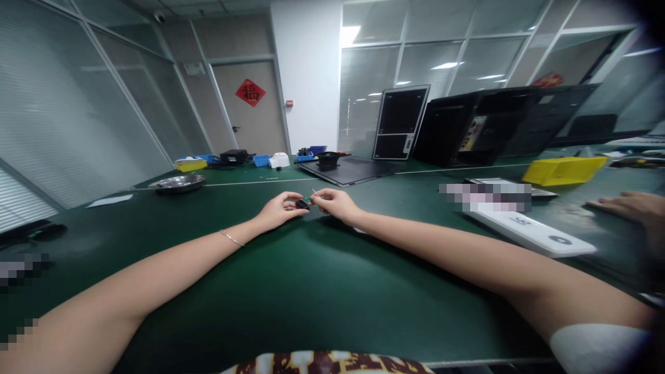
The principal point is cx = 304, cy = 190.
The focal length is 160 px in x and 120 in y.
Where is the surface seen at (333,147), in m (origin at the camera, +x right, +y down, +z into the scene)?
(0.495, -0.976, 2.802)

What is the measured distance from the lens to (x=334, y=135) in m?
2.689

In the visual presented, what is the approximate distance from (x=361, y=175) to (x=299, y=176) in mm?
267

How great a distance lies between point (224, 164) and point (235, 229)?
0.882 meters

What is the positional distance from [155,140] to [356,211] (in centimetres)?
266.3

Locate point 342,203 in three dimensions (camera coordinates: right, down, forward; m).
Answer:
(0.077, 0.034, 0.329)

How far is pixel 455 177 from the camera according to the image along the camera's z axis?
61.0cm

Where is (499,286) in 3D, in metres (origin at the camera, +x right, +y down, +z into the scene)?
(0.227, 0.149, 0.189)

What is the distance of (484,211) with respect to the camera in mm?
338

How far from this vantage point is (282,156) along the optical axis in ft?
2.960

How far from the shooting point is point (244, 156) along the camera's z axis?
3.562 feet

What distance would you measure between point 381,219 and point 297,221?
17.9 cm

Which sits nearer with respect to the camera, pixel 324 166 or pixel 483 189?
pixel 483 189

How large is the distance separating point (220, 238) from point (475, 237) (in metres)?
0.369

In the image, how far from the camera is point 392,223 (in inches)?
10.54

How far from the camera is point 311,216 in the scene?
394 mm

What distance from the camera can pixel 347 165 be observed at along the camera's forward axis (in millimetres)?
819

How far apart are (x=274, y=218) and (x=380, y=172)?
560 millimetres

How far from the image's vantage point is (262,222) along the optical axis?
0.313 m
